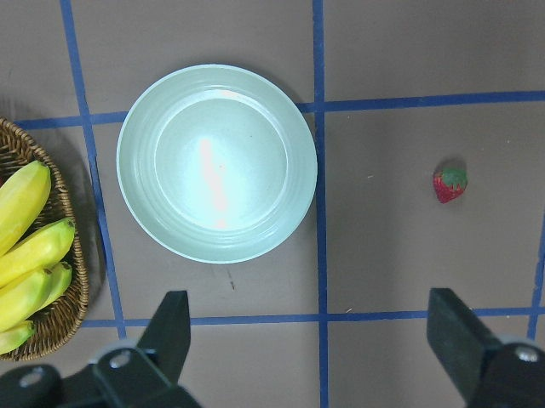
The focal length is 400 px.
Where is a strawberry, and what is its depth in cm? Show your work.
Location: (449, 180)
Opposite edges: (445, 167), (455, 197)
Size in the image = sqrt((455 - 445)**2 + (197 - 167)**2) = 32 px
True size ~ 3.1 cm
Distance from the camera = focal length * true size / size in the image = 400 * 3.1 / 32 = 38.8 cm
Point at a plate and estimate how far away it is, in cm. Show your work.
Location: (216, 150)
Opposite edges: (117, 164), (316, 164)
Size in the image = 316 - 117 = 199 px
True size ~ 19.4 cm
Distance from the camera = focal length * true size / size in the image = 400 * 19.4 / 199 = 39.0 cm
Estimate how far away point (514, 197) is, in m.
0.414
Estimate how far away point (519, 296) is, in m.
0.443
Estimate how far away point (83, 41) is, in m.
0.384
